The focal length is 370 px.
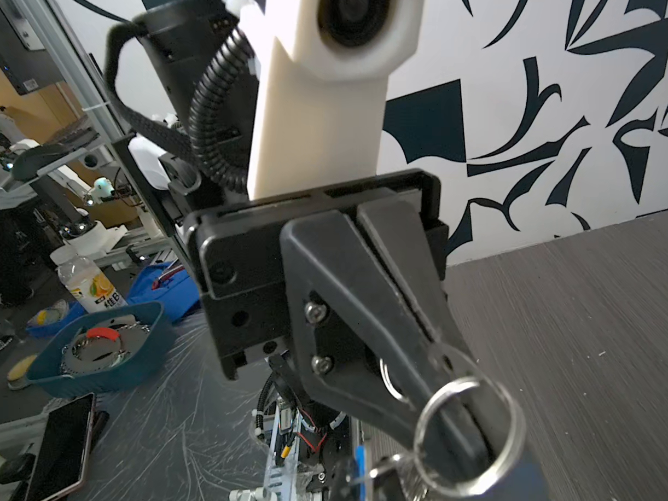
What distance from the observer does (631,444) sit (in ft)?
1.200

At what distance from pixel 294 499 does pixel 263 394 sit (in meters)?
0.158

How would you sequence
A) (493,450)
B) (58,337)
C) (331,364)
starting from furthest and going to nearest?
(58,337), (331,364), (493,450)

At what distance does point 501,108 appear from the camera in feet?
1.984

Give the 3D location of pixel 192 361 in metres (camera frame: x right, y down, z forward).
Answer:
(-0.255, 0.191, 0.690)

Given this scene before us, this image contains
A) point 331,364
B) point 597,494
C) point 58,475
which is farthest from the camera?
point 58,475

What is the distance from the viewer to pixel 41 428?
639 mm

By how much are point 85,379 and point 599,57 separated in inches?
38.96

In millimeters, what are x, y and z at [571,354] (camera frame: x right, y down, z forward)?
(324, 133, 465)

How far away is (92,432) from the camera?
1.989 ft

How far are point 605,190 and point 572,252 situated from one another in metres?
0.170

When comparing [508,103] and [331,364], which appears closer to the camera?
[331,364]

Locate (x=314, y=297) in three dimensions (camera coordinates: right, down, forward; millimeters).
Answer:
(-6, 14, 116)

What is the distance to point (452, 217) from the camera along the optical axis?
2.337 ft

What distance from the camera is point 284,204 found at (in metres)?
0.132

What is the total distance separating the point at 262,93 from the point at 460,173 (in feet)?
2.025

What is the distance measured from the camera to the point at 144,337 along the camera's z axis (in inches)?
28.86

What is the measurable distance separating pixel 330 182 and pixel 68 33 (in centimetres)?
62.4

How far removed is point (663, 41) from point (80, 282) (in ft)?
3.630

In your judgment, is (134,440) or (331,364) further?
(134,440)

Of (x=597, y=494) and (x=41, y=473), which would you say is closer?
(x=597, y=494)

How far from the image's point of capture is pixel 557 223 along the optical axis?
713mm

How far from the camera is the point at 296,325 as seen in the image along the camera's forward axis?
0.129m
